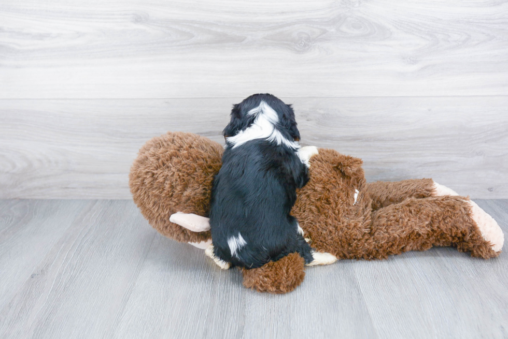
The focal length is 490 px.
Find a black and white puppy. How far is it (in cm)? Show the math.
Position in the image: (258, 186)
Opposite edges: (252, 266), (267, 94)
Span in the image = √((267 - 252)² + (266 - 94)²) = 173 px
Physical span ≈ 25.3 cm
Depth = focal length · physical span / span in the image = 490 · 25.3 / 173 = 71.7 cm
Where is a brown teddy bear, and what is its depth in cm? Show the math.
Position in the image: (315, 209)
Opposite edges: (129, 183), (502, 235)
Span in the image = √((502 - 129)² + (235 - 183)²) = 377 px
Physical span ≈ 59.1 cm
Depth = focal length · physical span / span in the image = 490 · 59.1 / 377 = 76.8 cm
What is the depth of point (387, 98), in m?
0.91
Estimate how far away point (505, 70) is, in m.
0.89
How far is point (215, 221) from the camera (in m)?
0.72
